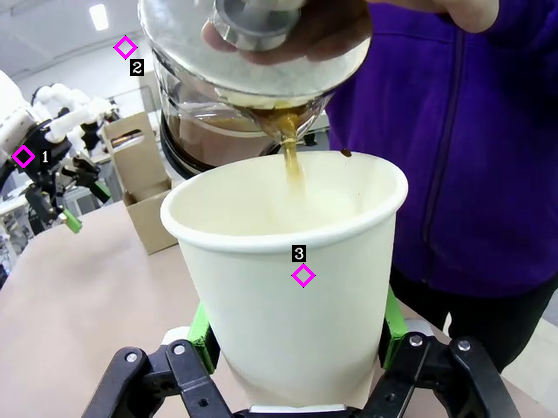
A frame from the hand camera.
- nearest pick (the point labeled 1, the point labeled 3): the point labeled 3
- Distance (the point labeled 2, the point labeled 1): 240 inches
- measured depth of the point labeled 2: 195 inches
